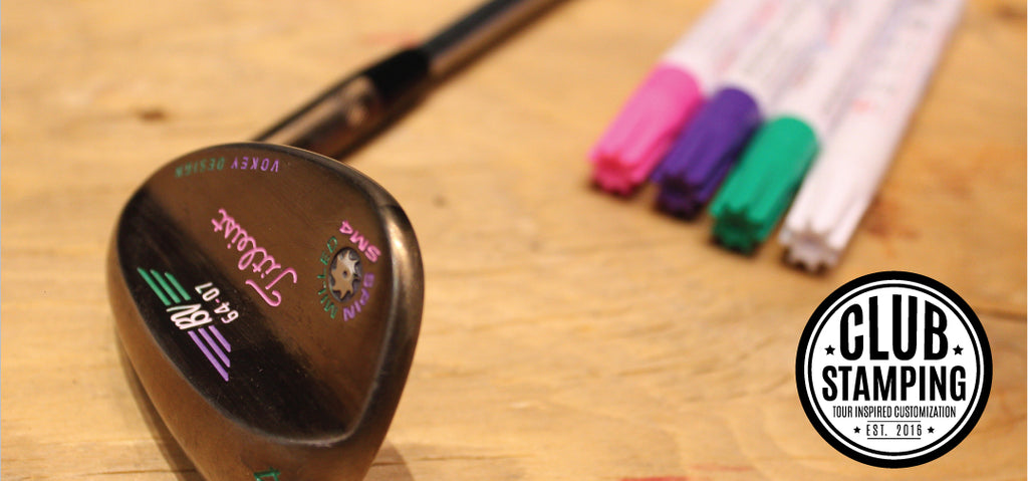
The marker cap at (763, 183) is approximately 1.6 cm in width.
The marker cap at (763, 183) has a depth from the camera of 34.7 cm.
